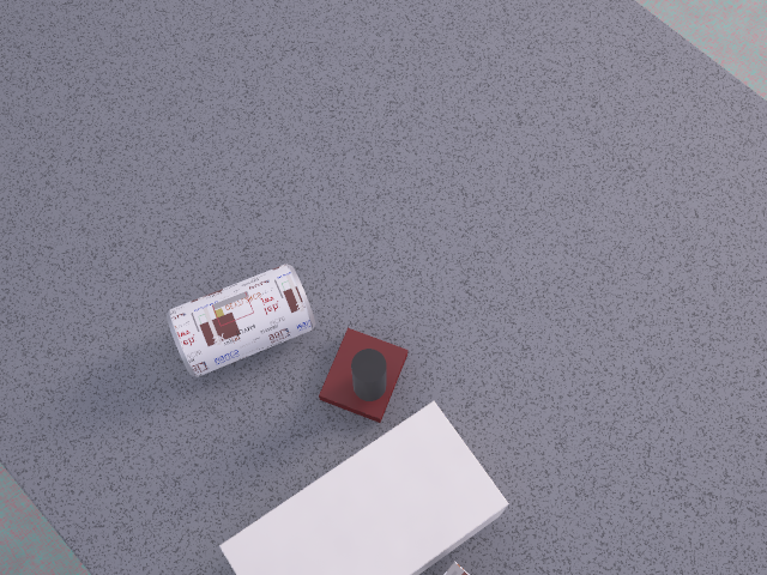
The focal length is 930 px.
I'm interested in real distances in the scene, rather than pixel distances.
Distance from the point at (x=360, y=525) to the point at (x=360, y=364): 13 cm
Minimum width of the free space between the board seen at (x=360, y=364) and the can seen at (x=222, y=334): 3 cm
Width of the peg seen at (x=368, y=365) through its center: 3 cm
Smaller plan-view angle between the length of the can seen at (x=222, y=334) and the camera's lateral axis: 24 deg
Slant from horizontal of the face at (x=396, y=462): 0 deg
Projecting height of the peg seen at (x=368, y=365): 6 cm
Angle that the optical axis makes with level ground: 68 deg
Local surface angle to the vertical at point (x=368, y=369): 90 deg
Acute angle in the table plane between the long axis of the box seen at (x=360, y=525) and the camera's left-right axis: 34 deg
